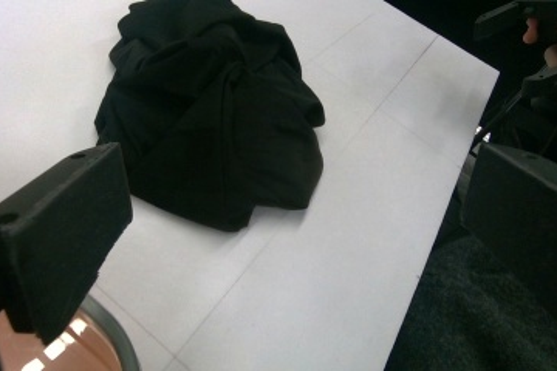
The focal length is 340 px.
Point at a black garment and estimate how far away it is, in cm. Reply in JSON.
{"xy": [211, 112], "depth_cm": 21.7}
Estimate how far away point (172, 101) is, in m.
0.234
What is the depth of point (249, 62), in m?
0.292
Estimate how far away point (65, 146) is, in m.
0.230
